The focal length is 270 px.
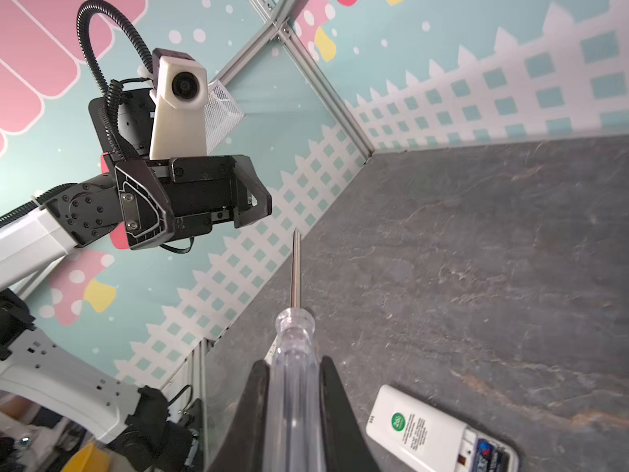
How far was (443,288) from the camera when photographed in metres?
0.375

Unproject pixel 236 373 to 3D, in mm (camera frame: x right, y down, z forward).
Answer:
(-166, 268, 565)

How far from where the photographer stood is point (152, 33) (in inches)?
22.93

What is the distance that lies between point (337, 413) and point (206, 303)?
2.537 feet

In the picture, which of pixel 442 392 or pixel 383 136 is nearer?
pixel 442 392

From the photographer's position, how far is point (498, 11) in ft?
1.213

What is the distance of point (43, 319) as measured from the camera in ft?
2.008

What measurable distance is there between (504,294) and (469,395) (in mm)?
110

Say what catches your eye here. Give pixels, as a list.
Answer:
- clear-handled screwdriver [294, 327]

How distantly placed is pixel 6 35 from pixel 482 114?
951mm

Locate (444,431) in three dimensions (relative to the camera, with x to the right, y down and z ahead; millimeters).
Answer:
(118, 168, 266)

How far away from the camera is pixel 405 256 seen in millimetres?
455

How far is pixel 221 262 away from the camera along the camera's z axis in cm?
75.6

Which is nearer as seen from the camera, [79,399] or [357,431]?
[357,431]

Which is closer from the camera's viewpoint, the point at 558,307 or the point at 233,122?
the point at 558,307

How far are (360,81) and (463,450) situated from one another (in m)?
0.671

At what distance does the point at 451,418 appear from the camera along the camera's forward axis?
270mm

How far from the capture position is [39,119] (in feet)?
1.754
